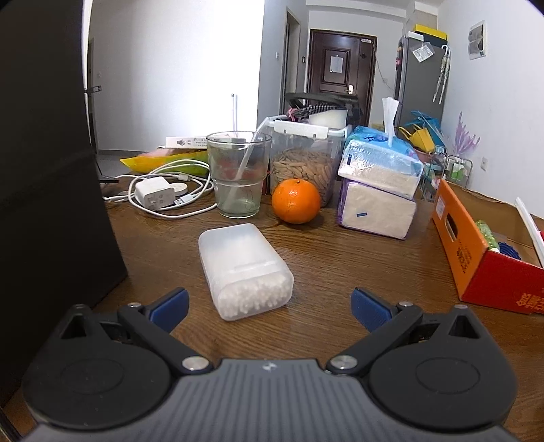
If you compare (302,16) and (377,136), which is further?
(302,16)

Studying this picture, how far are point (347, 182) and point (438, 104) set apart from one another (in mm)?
2826

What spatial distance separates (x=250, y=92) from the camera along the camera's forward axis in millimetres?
2300

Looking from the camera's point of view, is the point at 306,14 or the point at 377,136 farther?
the point at 306,14

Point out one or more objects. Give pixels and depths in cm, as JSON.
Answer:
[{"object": "swab case", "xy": [245, 270], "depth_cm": 19.7}, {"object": "desk", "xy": [340, 258], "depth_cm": 27.9}]

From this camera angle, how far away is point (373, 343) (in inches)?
2.66

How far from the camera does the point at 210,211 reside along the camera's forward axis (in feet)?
1.175

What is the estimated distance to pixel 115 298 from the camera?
202 millimetres

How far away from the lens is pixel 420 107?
7.295ft

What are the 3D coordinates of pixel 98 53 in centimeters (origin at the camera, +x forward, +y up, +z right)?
(248.5, 262.6, -262.2)

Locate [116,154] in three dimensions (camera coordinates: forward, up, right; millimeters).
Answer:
(3235, 1091, -2345)

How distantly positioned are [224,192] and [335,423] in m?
0.307

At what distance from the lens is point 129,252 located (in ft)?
0.864

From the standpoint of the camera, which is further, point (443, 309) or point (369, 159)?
point (369, 159)

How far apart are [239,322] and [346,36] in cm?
477.3

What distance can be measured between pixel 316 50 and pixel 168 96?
275.3 centimetres

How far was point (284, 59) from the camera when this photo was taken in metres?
2.864

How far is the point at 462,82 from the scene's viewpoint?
1.565 meters
